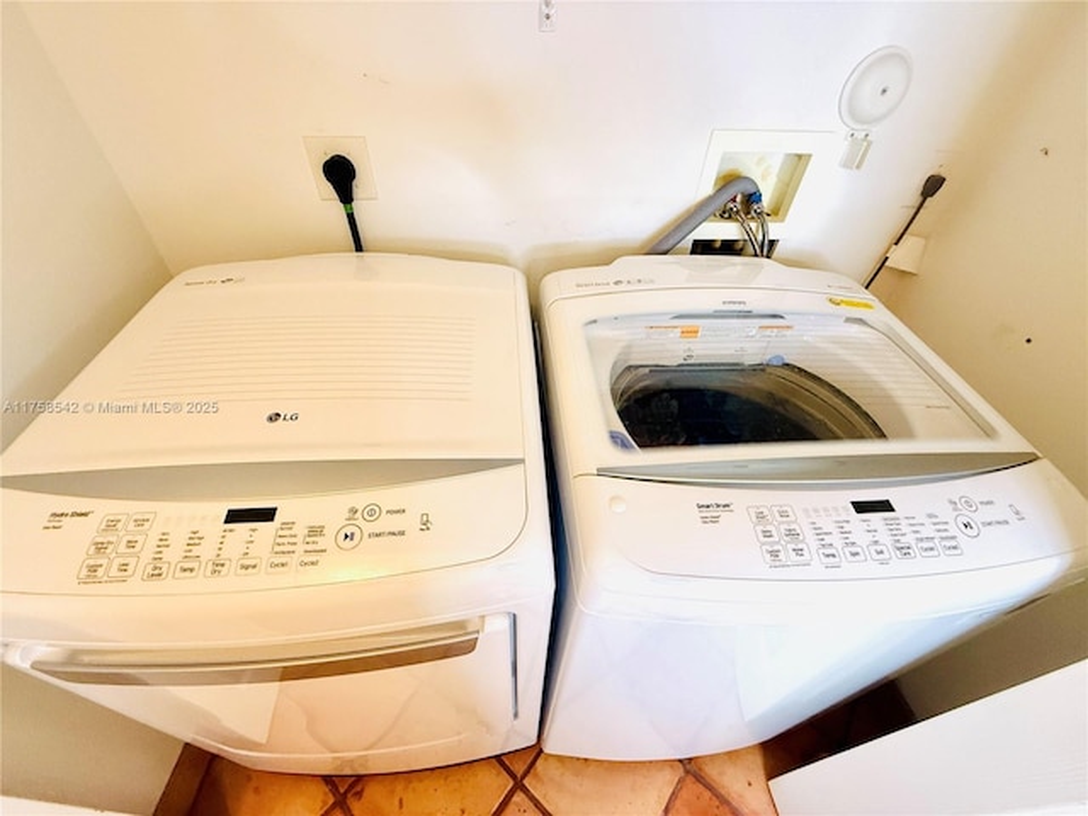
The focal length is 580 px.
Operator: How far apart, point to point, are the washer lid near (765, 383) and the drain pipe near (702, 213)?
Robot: Just about 25.3 centimetres.
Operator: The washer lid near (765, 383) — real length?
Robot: Somewhere around 50.7 centimetres.
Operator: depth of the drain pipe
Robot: About 81.5 centimetres.
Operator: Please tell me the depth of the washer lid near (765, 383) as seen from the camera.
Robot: It's 79.1 centimetres away.
